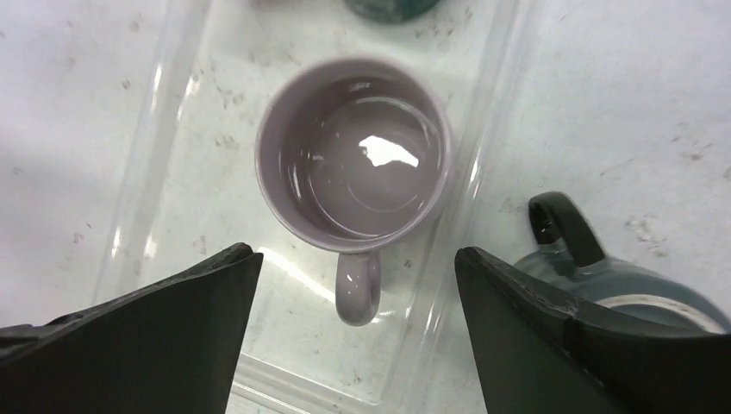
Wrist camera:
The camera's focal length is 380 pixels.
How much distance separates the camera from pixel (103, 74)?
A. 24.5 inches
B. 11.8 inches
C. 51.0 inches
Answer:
B. 11.8 inches
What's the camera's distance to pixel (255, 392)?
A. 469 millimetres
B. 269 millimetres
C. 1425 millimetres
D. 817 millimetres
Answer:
B. 269 millimetres
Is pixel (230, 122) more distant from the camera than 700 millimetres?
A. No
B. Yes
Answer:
A. No
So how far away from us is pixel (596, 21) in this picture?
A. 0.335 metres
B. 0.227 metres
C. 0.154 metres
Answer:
B. 0.227 metres
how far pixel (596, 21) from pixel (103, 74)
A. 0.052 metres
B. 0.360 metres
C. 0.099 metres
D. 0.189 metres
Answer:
B. 0.360 metres
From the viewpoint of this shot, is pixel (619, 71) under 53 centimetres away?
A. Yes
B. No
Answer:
A. Yes
